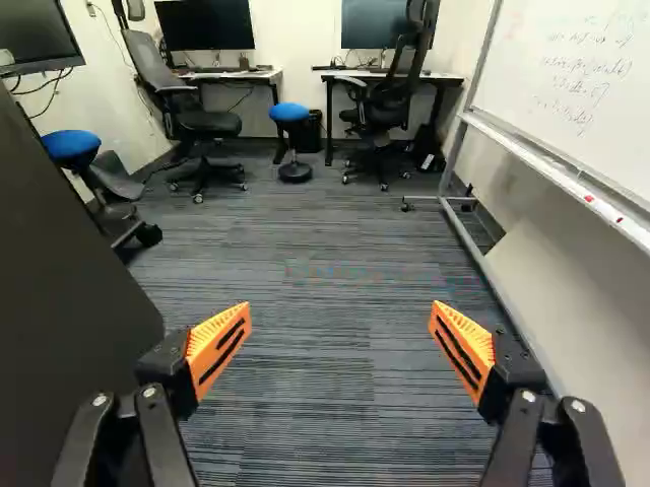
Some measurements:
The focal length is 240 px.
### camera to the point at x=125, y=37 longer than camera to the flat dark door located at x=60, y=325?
yes

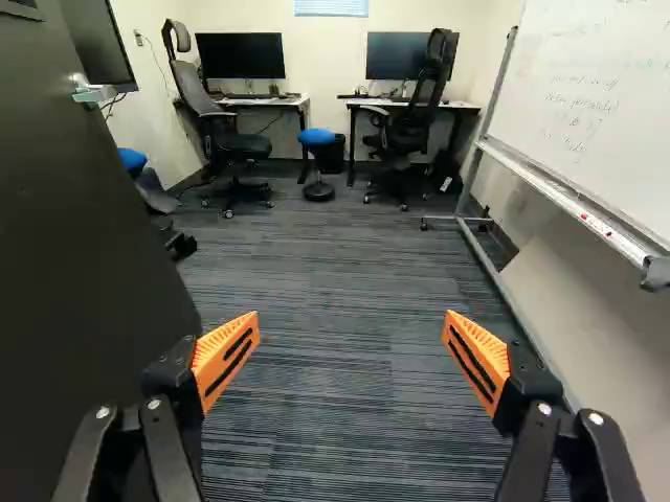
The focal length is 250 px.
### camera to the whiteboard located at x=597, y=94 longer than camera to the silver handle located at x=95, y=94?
yes

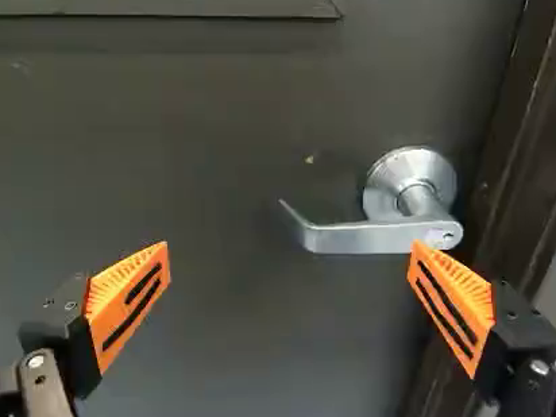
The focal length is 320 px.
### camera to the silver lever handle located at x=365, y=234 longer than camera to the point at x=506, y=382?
yes

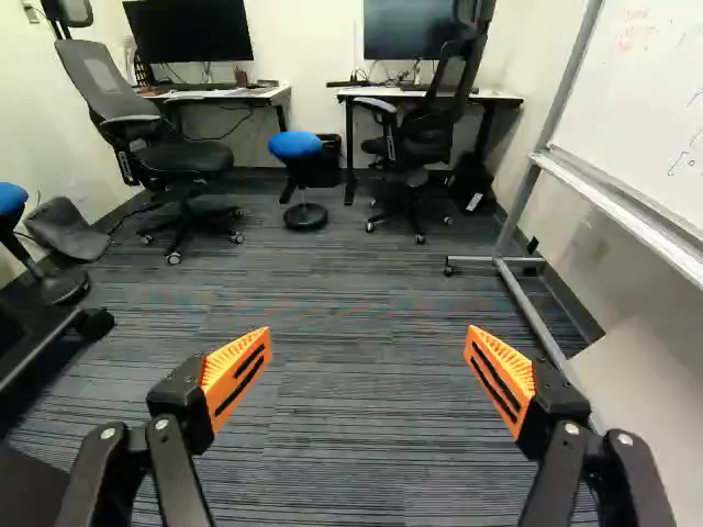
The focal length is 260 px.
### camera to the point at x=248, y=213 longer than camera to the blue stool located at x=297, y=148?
yes

